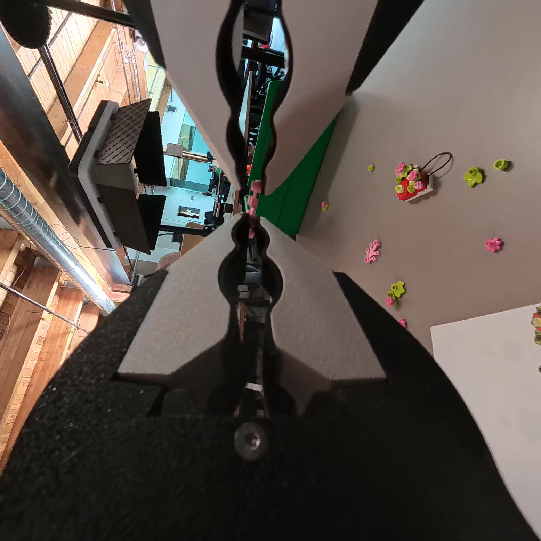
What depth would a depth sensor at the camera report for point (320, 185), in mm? 515 mm
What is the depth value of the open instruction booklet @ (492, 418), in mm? 202 mm
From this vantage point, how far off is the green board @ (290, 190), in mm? 536 mm
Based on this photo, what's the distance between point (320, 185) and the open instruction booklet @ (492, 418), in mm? 406 mm
